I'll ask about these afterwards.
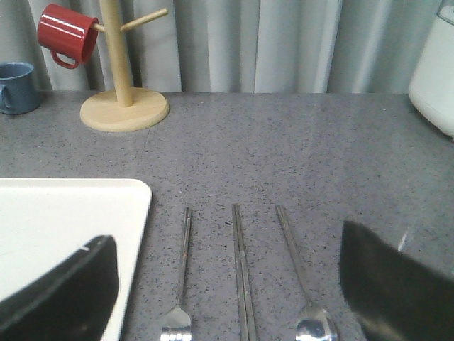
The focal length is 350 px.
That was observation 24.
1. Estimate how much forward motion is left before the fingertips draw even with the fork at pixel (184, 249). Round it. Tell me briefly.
Something like 8 inches.
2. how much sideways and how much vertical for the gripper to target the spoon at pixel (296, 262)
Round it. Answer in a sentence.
The offset is 3 inches to the right and 6 inches down.
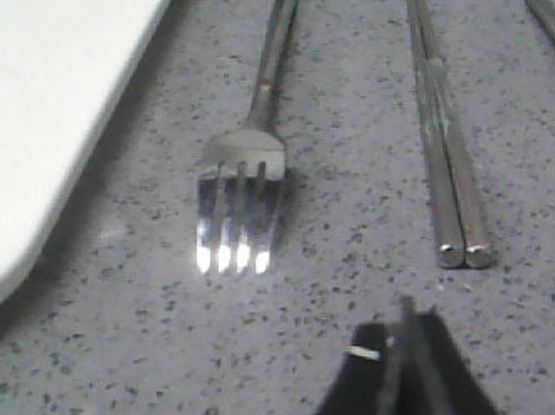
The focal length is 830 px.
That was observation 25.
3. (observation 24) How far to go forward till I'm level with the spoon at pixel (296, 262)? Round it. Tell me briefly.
8 inches forward.
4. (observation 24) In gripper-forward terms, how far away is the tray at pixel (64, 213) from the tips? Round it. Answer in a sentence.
I'd say 10 inches.
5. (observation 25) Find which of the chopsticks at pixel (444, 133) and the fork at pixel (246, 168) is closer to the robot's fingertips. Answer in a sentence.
The fork is closer.
